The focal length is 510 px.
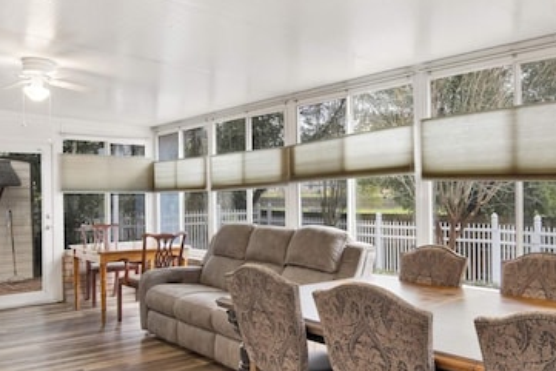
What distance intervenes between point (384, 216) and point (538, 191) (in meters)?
1.53

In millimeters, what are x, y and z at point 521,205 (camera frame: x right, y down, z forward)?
(1847, 151, 3752)

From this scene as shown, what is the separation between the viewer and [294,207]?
5.77 m

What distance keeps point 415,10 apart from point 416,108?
1441 mm

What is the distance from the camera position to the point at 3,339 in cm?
520

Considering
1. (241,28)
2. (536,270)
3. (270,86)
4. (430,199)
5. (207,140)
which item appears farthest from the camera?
(207,140)

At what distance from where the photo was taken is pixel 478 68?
158 inches

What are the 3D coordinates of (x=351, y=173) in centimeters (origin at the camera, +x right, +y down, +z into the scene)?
(72, -12, 493)

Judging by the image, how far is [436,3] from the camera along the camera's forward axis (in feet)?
9.73

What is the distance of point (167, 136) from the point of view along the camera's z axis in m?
7.99

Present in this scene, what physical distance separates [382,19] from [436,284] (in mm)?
1701

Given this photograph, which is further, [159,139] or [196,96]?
[159,139]

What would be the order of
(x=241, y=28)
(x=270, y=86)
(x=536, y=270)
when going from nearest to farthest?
(x=536, y=270) → (x=241, y=28) → (x=270, y=86)

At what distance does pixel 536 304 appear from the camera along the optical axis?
240 centimetres

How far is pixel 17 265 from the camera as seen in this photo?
690cm

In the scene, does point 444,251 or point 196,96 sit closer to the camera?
point 444,251

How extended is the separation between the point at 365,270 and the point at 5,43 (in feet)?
10.3

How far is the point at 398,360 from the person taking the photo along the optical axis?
1790mm

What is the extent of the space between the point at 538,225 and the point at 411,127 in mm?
1318

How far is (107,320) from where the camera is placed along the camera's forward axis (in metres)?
5.98

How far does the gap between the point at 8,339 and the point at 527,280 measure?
479 centimetres

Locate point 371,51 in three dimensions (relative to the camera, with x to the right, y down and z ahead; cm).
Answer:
(74, -104, 397)

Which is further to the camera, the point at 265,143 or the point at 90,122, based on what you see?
the point at 90,122
